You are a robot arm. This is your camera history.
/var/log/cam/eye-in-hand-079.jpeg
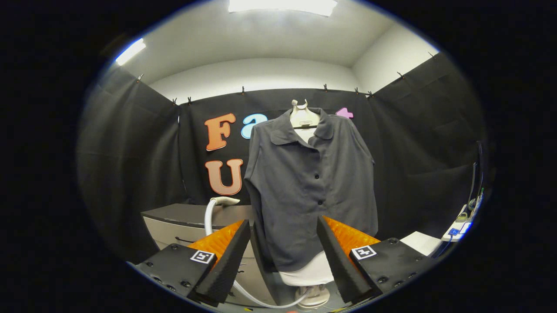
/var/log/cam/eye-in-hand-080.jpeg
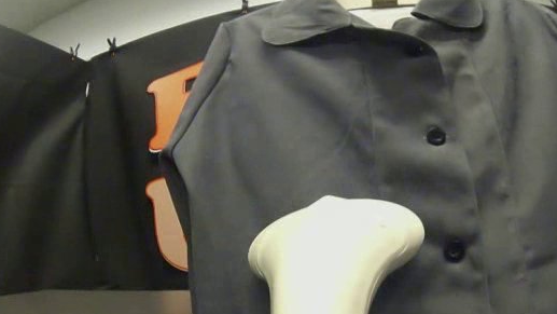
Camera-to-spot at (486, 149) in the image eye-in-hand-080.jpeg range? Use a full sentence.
The camera is separated from the spot at (486, 149) in the image eye-in-hand-080.jpeg by 0.239 m.
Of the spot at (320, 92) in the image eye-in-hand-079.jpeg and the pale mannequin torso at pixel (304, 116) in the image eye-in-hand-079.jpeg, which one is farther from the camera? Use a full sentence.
Between the pale mannequin torso at pixel (304, 116) in the image eye-in-hand-079.jpeg and the spot at (320, 92) in the image eye-in-hand-079.jpeg, the more distant from the lens is the spot at (320, 92) in the image eye-in-hand-079.jpeg.
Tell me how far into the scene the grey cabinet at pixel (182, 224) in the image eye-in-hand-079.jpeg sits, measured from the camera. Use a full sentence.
The distance between the lens and the grey cabinet at pixel (182, 224) in the image eye-in-hand-079.jpeg is 0.388 m.
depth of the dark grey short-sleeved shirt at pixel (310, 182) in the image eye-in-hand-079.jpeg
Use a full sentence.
Looking through the camera, the dark grey short-sleeved shirt at pixel (310, 182) in the image eye-in-hand-079.jpeg is about 0.441 m away.
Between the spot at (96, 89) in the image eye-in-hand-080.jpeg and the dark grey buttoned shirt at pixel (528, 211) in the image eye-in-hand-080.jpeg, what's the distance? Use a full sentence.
The 3D distance between the spot at (96, 89) in the image eye-in-hand-080.jpeg and the dark grey buttoned shirt at pixel (528, 211) in the image eye-in-hand-080.jpeg comes to 1.406 m.
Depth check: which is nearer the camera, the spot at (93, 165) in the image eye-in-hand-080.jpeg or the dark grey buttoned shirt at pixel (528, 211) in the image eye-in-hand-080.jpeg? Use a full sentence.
Of the spot at (93, 165) in the image eye-in-hand-080.jpeg and the dark grey buttoned shirt at pixel (528, 211) in the image eye-in-hand-080.jpeg, the camera is closer to the dark grey buttoned shirt at pixel (528, 211) in the image eye-in-hand-080.jpeg.
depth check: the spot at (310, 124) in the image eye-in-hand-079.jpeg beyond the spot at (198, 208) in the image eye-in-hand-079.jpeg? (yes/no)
No.
